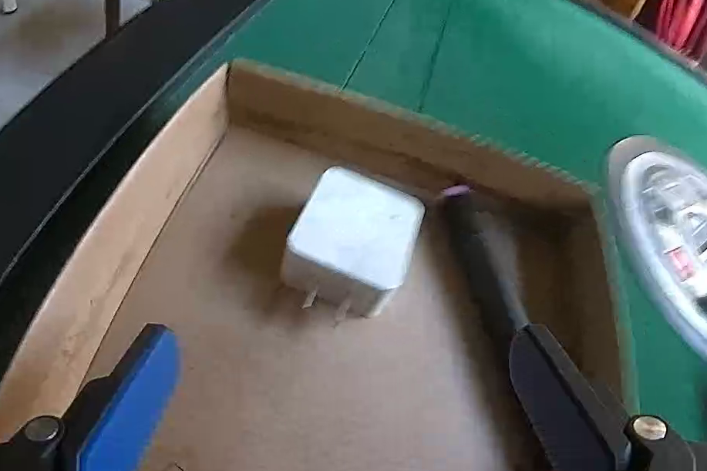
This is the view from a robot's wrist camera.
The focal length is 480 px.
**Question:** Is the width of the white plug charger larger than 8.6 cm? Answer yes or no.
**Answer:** no

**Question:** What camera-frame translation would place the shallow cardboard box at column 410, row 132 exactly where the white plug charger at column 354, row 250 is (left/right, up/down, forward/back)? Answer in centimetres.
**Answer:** left: 2.9 cm / down: 5.2 cm / back: 5.3 cm

